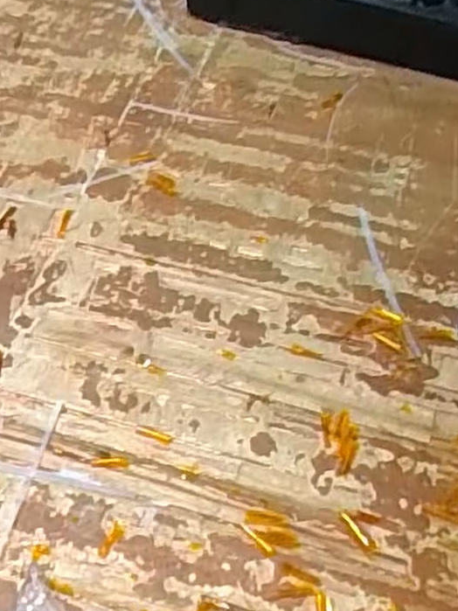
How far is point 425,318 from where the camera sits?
1.731ft

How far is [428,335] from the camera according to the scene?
0.52 meters

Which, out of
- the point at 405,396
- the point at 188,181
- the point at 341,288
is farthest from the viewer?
the point at 188,181

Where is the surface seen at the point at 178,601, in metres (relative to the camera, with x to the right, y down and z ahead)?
(-0.030, 0.180, 0.412)

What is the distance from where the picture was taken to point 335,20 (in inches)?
26.21

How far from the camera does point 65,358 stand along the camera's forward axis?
0.51 m

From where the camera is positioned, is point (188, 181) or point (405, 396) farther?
point (188, 181)

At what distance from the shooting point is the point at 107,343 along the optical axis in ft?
1.70

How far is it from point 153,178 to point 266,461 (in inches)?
10.81

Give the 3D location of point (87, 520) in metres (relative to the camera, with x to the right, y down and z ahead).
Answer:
(-0.091, 0.139, 0.440)

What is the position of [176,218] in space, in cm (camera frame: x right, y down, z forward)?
(-4.5, -7.3, 58.4)

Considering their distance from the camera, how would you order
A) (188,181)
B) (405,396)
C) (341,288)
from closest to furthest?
(405,396) < (341,288) < (188,181)

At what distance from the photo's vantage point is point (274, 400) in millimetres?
490

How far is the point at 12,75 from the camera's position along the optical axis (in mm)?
677

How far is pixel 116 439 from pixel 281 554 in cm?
13.5

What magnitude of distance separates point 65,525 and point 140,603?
6.9 cm

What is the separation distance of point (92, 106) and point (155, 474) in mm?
366

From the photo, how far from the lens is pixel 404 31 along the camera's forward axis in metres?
0.64

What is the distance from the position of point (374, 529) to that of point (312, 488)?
0.05 meters

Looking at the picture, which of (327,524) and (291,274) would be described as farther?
(291,274)

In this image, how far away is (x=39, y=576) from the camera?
0.42 m

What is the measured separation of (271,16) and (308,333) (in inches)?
13.70
